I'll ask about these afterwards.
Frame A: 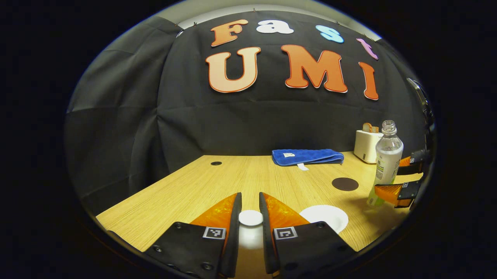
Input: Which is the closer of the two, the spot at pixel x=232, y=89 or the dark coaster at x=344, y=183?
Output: the dark coaster at x=344, y=183
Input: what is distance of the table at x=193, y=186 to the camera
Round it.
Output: about 37 cm
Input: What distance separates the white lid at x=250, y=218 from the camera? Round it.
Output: about 9 cm
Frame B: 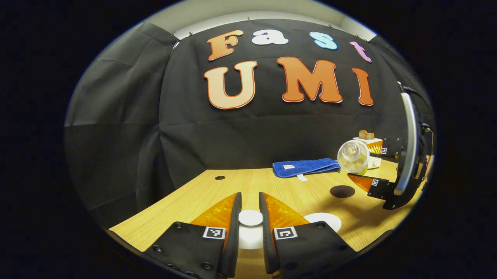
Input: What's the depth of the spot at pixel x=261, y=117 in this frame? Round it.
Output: about 65 cm
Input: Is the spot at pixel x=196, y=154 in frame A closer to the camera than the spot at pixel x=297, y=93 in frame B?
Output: nope
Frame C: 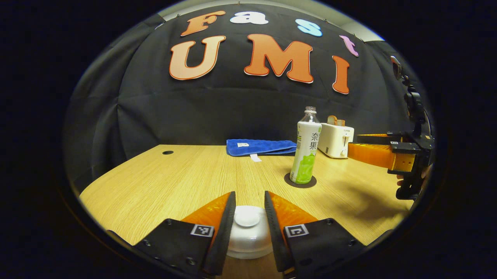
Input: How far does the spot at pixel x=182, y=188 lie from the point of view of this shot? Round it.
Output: about 27 cm
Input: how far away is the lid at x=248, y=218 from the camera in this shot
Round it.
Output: about 10 cm
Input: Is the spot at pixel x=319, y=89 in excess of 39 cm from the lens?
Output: yep
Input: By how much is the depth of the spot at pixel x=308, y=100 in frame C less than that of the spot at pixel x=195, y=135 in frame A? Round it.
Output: 14 cm
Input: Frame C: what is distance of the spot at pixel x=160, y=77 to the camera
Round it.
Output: about 47 cm
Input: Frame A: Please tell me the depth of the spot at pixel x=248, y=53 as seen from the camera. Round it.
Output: about 52 cm
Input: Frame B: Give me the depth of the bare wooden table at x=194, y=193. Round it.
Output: about 44 cm
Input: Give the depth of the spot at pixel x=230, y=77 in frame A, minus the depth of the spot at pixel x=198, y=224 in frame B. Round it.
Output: 52 cm
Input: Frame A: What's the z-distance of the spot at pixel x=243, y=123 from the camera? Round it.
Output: about 65 cm
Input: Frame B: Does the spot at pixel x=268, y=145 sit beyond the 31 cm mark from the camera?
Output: yep
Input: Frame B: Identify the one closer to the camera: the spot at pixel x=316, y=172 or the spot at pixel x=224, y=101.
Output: the spot at pixel x=316, y=172
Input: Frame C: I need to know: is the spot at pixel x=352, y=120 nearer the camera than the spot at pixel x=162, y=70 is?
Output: nope
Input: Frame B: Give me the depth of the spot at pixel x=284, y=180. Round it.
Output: about 54 cm
